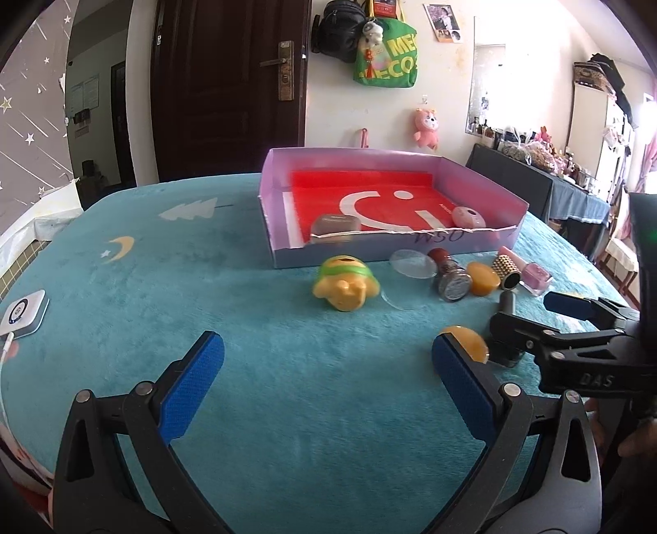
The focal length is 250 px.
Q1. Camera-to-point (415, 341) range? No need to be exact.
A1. The camera sees point (415, 341) at a depth of 0.16 metres.

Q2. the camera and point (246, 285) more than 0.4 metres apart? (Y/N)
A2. N

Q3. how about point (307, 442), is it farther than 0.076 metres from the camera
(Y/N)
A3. Y

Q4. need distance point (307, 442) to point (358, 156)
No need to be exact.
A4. The actual distance between point (307, 442) and point (358, 156) is close to 0.38 metres.

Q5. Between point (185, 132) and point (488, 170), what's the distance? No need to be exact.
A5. Measured in 3D, the distance from point (185, 132) to point (488, 170) is 1.64 metres.

